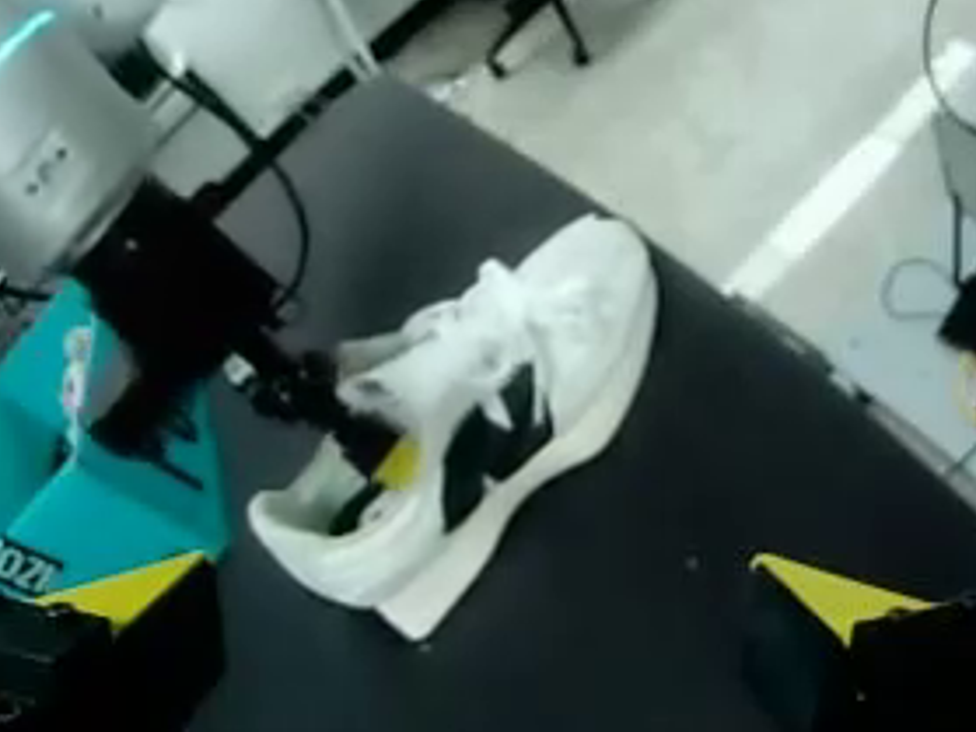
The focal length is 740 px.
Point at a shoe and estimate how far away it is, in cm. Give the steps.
Pixel: (508, 380)
Edges: (302, 581), (631, 232)
Apparent span = √((631 - 302)² + (581 - 232)²) = 480 px
Actual span ≈ 27.6 cm
Depth = focal length × actual span / apparent span = 740 × 27.6 / 480 = 42.5 cm
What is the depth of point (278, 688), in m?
0.44
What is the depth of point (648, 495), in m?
0.38
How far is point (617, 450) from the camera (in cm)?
41.4
